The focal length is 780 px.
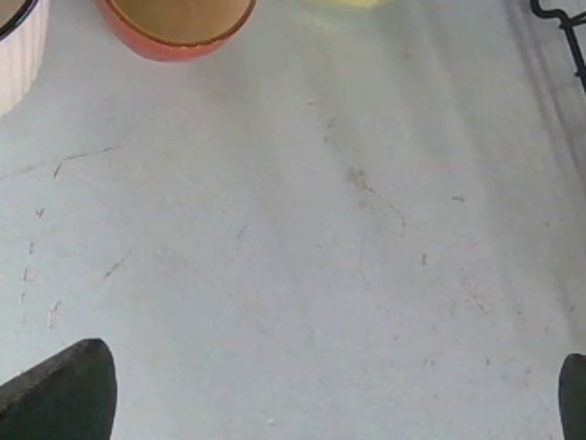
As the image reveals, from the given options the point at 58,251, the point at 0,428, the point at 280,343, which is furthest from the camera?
the point at 280,343

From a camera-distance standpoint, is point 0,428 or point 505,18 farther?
point 505,18

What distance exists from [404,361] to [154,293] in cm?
12.5

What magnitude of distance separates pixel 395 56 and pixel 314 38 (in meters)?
0.043

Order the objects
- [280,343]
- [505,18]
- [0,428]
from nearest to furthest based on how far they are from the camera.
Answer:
[0,428], [280,343], [505,18]

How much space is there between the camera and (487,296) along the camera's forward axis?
0.393 m

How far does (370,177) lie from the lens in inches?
15.04

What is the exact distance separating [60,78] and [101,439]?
23.0 cm

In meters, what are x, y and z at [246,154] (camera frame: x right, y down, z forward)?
(-0.021, -0.030, 0.364)

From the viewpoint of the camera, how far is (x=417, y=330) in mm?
378

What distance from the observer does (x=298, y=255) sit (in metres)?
0.365

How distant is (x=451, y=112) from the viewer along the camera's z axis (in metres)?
0.401

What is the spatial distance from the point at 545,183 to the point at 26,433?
1.161 ft

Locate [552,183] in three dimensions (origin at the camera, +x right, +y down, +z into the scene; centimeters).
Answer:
(14.1, -2.0, 41.5)

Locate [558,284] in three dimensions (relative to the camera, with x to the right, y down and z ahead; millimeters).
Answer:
(143, 35, 408)

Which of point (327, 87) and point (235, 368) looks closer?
point (235, 368)

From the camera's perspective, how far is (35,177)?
1.095ft

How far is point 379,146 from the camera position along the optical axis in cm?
38.6

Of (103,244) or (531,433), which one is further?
(531,433)

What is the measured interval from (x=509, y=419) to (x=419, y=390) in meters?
0.054

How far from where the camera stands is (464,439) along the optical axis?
0.378 m

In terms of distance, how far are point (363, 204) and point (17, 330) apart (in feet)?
0.546

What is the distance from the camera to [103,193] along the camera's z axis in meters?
0.341
